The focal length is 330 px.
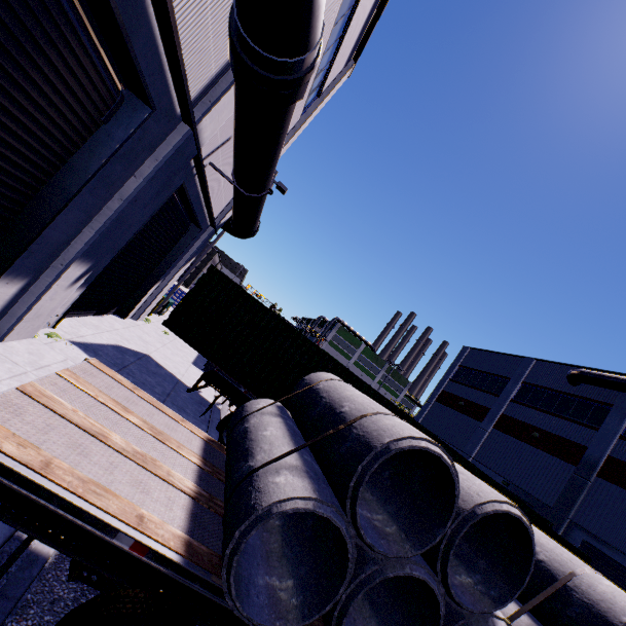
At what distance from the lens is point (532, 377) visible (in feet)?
89.1

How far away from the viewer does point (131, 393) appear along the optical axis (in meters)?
3.62

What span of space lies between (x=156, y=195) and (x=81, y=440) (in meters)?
5.63

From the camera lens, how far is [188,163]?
7.56 metres

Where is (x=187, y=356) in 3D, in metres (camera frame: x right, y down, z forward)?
(-5.31, 1.85, 13.87)

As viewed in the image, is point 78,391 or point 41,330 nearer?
point 78,391

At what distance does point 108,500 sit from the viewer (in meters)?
2.04

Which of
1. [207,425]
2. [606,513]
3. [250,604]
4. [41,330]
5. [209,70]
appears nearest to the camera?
[250,604]

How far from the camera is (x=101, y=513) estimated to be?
1931mm

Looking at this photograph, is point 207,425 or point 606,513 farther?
point 606,513

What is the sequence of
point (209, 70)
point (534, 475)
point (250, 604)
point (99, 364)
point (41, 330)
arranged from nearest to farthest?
point (250, 604) < point (99, 364) < point (209, 70) < point (41, 330) < point (534, 475)

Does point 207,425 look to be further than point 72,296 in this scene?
Yes

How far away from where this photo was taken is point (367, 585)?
2.15m

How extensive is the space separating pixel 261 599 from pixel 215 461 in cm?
163

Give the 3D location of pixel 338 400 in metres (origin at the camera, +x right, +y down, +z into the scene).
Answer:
(0.25, 0.86, 3.21)

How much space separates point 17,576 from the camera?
2.82 meters

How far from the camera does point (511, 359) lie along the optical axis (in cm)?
3028

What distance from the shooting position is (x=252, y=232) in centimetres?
1366

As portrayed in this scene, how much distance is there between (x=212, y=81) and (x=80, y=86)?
2589 millimetres

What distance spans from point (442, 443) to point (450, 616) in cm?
711

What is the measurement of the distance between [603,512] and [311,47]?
2559 centimetres

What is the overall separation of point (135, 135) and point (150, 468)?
4.89 metres

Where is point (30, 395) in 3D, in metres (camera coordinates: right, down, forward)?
(-2.07, 0.61, 2.40)
